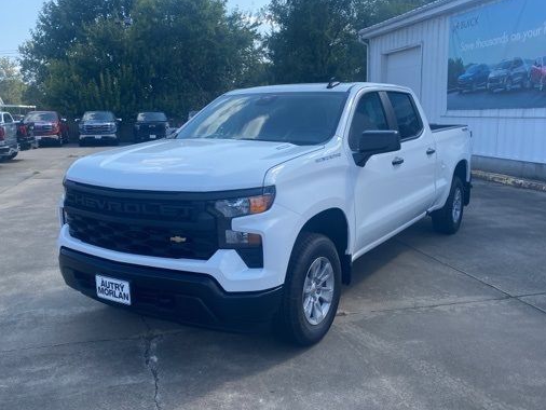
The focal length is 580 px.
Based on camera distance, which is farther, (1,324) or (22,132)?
(22,132)

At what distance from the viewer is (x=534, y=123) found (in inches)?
488

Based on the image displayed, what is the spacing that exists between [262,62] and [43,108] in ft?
48.9

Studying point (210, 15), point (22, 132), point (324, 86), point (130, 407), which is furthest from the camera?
point (210, 15)

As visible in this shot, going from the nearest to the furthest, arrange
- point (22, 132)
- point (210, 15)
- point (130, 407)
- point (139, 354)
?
point (130, 407) → point (139, 354) → point (22, 132) → point (210, 15)

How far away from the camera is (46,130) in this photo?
30.1m

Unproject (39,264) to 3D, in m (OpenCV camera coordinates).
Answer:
(-2.70, 0.69, 6.78)

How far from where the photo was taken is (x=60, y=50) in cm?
4861

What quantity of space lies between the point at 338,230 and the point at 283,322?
1012mm

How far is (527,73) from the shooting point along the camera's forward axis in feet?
41.0

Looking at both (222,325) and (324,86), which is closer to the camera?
(222,325)

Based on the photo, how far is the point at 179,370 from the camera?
4067mm

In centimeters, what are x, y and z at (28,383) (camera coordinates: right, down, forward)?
(-163, 119, 392)

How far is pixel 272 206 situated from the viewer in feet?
12.5

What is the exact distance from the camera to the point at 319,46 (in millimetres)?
29099

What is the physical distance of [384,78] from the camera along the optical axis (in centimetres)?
1884

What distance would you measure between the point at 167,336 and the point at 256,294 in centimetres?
126

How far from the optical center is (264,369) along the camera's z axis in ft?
13.3

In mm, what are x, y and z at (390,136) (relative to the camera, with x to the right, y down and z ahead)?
(940, -550, 4688)

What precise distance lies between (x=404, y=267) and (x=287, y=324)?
273 centimetres

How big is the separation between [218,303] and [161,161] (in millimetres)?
1189

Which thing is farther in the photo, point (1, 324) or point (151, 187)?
point (1, 324)

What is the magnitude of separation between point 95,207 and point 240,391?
1620mm
